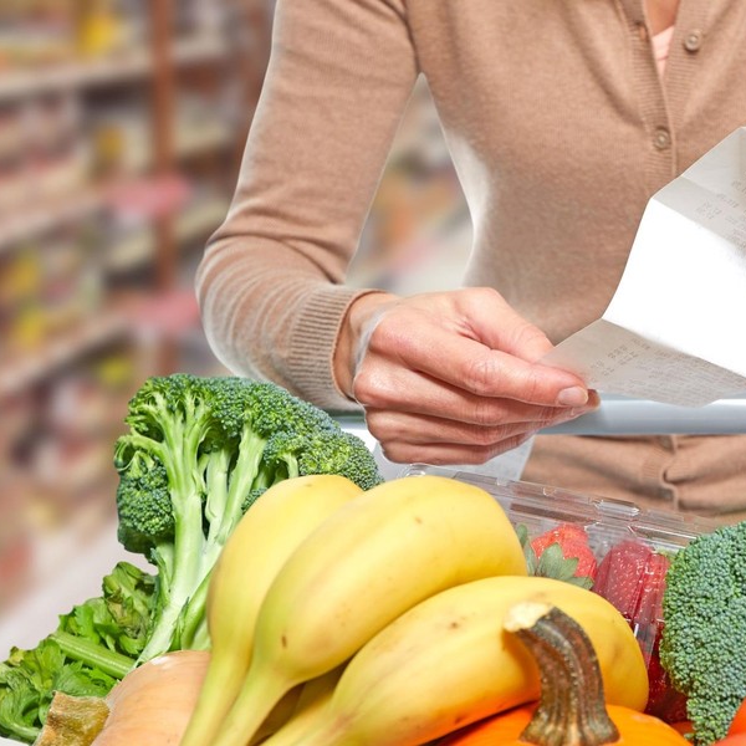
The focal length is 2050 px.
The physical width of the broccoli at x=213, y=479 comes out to 5 inches.
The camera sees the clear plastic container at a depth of 45 inches.
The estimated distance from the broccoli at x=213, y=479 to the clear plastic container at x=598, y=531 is 8 inches.
